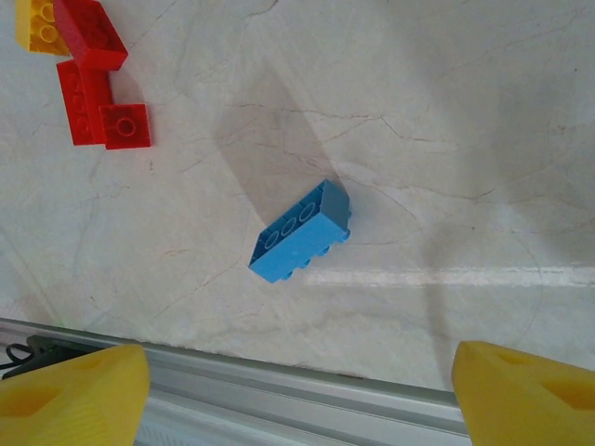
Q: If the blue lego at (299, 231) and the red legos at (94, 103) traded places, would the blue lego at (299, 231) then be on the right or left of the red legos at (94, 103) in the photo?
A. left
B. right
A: A. left
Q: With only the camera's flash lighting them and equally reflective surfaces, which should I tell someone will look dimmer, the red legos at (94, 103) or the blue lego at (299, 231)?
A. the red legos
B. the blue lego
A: A. the red legos
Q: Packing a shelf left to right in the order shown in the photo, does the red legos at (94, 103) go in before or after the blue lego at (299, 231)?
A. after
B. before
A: B. before
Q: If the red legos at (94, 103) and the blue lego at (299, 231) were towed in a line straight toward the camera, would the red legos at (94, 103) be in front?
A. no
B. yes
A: A. no
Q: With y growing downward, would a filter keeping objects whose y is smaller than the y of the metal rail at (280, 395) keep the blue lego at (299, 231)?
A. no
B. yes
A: B. yes
